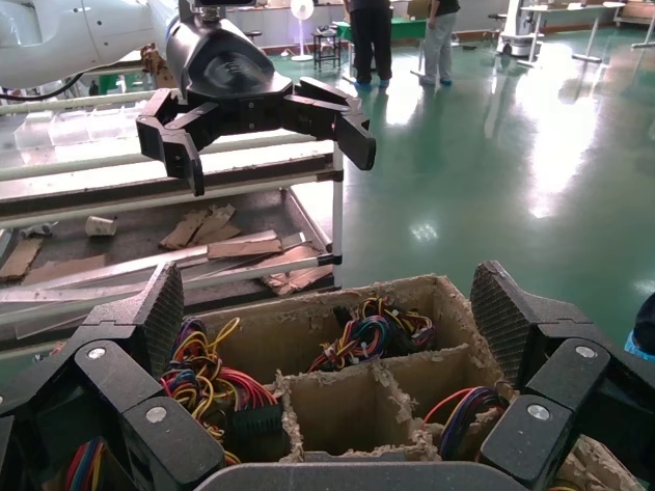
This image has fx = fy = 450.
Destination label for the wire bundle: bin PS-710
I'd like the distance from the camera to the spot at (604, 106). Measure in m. 4.36 m.
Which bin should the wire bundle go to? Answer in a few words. Bin PS-710
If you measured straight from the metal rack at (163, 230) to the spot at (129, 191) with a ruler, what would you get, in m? 0.52 m.
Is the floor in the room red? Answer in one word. No
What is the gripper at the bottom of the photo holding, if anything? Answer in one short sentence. The gripper is open and doesn't appear to be holding anything.
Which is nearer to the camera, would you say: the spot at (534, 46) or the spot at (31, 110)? The spot at (31, 110).
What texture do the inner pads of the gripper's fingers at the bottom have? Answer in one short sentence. The pads have a fine, bumpy grid-like texture.
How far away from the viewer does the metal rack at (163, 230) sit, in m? 1.56 m.
